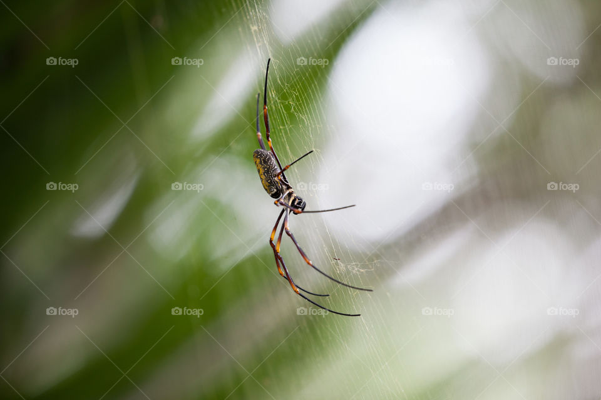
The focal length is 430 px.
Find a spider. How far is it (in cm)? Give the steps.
Location: (288, 203)
Edges: (267, 60), (320, 306)
Span in the image = sqrt((320 - 267)^2 + (306 - 60)^2) = 252 px
True span: about 11.5 cm
Distance = focal length * true span / span in the image = 430 * 11.5 / 252 = 19.6 cm
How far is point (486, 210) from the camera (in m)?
0.24
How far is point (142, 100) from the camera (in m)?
0.25
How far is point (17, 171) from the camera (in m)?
0.26
